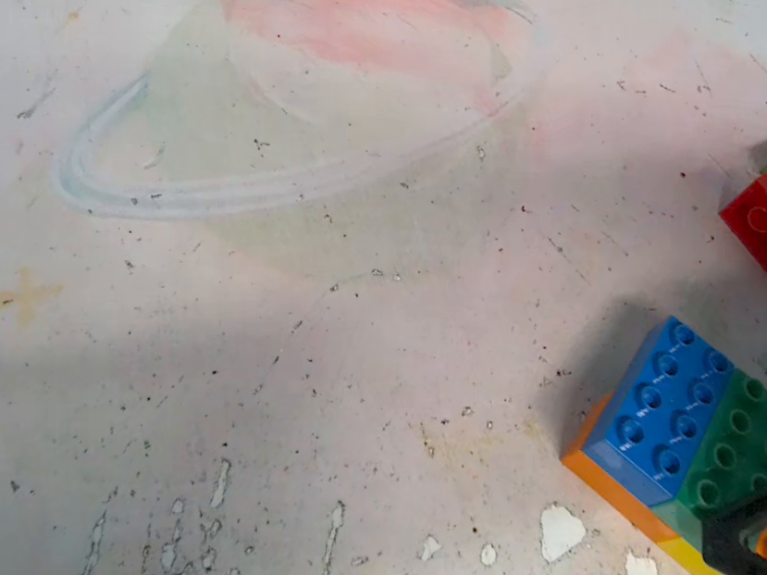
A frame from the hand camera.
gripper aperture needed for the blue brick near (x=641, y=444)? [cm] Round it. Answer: Approximately 3 centimeters
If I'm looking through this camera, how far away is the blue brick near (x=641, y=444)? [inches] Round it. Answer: Approximately 9 inches
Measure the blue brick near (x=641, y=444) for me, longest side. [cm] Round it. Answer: Approximately 6 centimeters
